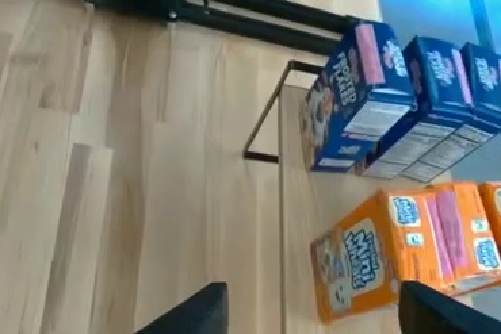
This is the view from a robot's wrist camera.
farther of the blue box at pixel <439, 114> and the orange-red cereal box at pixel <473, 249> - The blue box.
